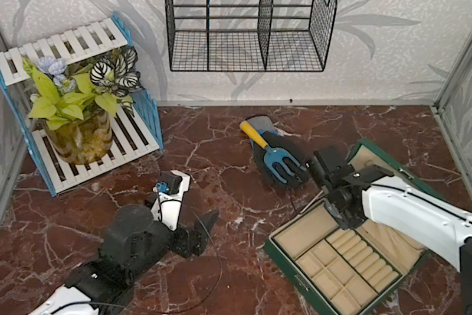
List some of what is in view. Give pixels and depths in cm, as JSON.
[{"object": "black wire basket", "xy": [216, 20], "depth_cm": 107.8}, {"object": "white blue slatted crate", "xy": [136, 132], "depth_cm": 114.3}, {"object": "potted plant glass vase", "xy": [76, 105], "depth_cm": 88.1}]
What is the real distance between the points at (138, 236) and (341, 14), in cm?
76.1
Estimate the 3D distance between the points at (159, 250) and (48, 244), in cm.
39.1
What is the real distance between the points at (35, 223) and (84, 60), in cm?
38.9
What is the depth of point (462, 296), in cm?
50.3
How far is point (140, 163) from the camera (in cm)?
110.2
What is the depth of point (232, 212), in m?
1.014
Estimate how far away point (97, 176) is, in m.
1.072
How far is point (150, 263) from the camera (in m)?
0.676
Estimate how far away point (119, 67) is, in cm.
92.8
